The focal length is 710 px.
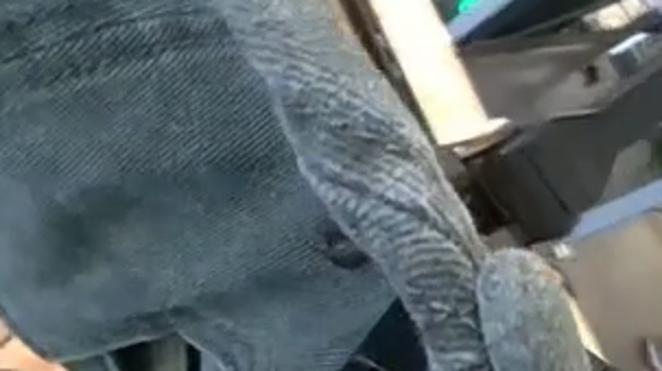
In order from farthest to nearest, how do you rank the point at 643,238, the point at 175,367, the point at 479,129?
the point at 643,238 → the point at 479,129 → the point at 175,367

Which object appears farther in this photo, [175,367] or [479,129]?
[479,129]

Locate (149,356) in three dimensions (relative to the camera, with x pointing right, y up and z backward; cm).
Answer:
(-3.6, -3.4, -14.6)

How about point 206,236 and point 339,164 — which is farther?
point 206,236

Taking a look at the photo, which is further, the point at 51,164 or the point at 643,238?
the point at 643,238

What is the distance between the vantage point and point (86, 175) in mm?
130

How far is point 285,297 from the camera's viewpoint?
0.403 feet

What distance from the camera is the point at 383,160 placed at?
8.8 centimetres

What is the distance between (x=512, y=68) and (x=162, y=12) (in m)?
1.917

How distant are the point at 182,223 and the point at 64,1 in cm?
4.1

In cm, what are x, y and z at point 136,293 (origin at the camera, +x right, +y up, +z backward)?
(-3.5, -2.0, -13.5)

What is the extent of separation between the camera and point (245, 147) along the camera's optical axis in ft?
0.386

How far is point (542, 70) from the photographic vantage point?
79.56 inches

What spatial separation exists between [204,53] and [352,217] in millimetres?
44

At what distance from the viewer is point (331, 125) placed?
92mm

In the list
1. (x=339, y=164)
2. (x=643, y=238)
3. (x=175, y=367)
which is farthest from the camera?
(x=643, y=238)

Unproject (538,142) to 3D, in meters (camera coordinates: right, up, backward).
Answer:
(0.144, 0.029, -0.476)

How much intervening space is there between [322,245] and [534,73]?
1992 millimetres

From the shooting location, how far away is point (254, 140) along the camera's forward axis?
0.383 ft

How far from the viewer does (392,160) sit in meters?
0.088

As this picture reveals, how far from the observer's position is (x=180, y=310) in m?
0.132

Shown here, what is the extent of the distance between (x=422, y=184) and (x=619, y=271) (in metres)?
2.372

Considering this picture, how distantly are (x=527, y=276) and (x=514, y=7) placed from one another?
175.9 centimetres
